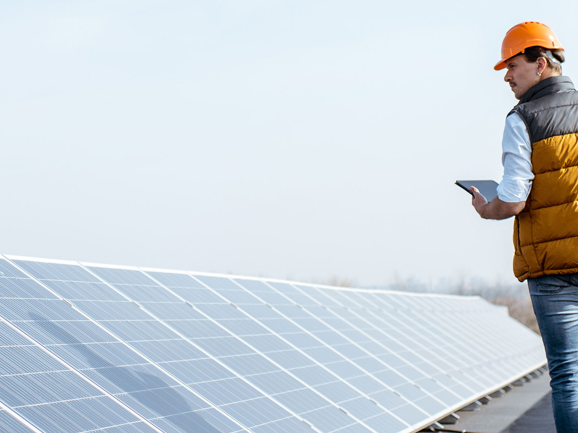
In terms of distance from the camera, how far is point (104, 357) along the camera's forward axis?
26.4 feet

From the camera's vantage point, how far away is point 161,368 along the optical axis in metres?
8.54

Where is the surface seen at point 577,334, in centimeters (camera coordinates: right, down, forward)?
(171, 69, 750)

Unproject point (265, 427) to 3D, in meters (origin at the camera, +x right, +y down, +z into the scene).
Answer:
(-0.16, 1.40, 8.45)

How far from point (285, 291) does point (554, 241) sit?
8814 millimetres

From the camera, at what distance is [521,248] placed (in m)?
7.55

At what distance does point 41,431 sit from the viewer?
20.1 feet

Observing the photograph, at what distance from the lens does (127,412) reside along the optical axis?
7.13 m

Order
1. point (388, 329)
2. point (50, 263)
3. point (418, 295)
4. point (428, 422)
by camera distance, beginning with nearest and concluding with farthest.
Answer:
1. point (50, 263)
2. point (428, 422)
3. point (388, 329)
4. point (418, 295)

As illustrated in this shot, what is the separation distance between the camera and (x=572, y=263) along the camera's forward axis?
7.26m

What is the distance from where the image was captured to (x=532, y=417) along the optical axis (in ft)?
50.8

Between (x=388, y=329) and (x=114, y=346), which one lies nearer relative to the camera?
(x=114, y=346)

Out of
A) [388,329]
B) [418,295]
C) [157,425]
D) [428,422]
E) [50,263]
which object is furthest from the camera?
[418,295]

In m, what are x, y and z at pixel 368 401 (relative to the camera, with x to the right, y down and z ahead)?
(0.71, 1.65, 11.32)

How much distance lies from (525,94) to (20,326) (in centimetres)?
342

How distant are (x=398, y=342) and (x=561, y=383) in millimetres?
9696

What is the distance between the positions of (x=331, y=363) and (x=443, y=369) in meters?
5.06

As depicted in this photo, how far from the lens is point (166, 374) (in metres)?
8.45

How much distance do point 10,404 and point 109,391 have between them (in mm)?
1127

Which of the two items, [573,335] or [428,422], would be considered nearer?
[573,335]

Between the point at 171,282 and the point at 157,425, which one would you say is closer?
the point at 157,425

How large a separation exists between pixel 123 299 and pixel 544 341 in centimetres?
378

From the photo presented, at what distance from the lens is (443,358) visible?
18243 mm
